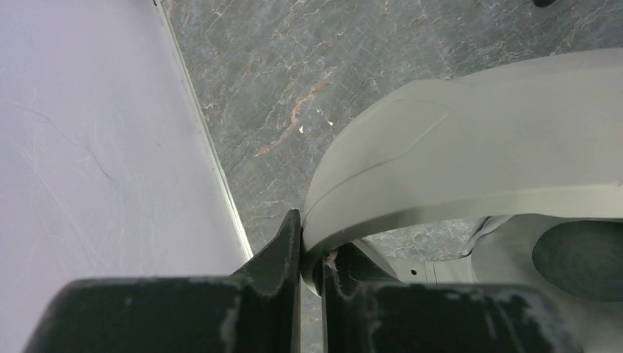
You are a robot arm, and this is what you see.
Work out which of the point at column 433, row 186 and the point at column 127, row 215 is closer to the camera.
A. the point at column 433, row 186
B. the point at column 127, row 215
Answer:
A. the point at column 433, row 186
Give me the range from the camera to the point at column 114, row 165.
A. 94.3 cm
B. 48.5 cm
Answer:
B. 48.5 cm
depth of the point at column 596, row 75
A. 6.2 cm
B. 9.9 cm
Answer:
A. 6.2 cm
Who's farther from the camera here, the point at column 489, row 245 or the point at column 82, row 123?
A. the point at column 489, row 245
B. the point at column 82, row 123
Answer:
B. the point at column 82, row 123
